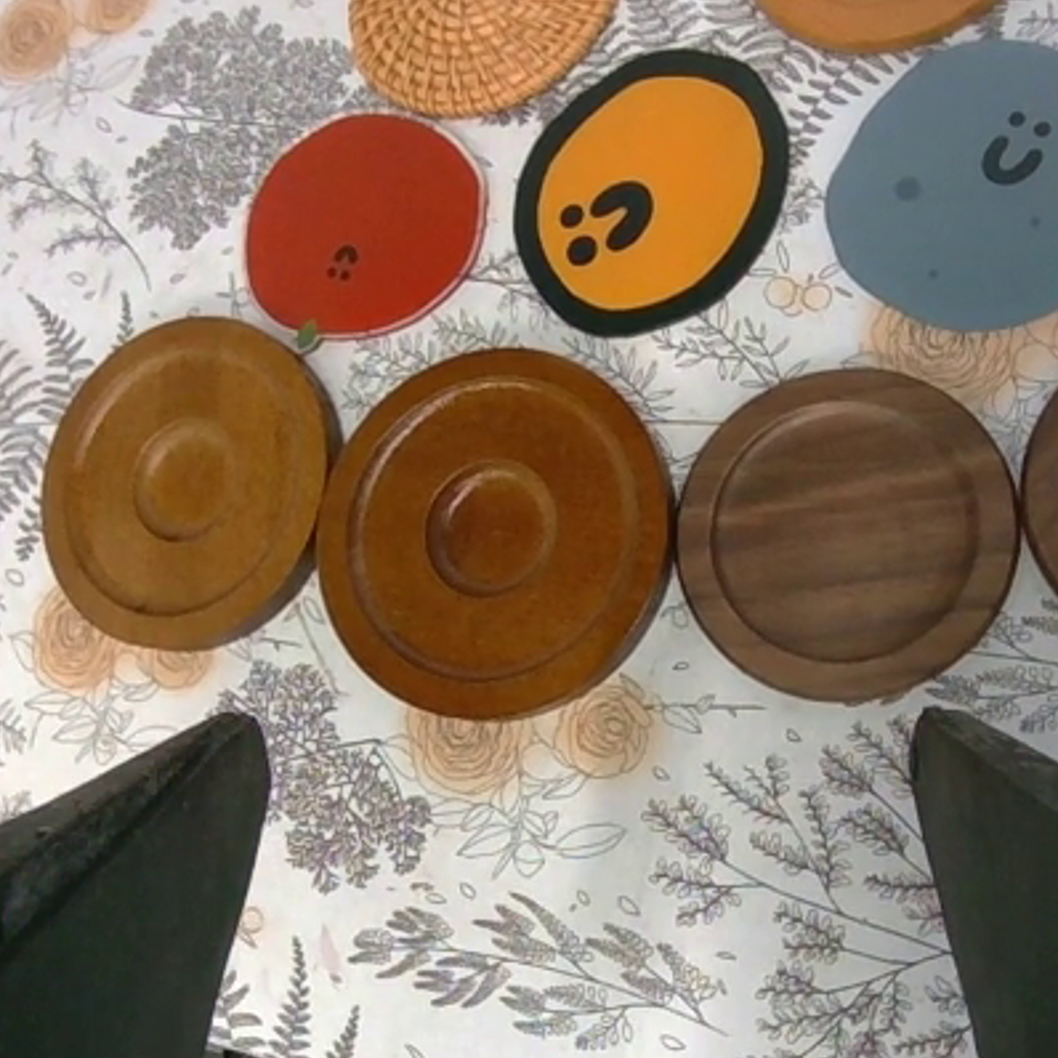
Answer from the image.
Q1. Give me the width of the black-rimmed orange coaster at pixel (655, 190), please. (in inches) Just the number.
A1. 3.4

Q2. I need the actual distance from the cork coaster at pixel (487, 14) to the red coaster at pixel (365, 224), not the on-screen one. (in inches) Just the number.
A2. 3.1

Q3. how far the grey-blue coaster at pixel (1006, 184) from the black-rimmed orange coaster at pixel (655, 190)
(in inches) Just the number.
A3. 3.9

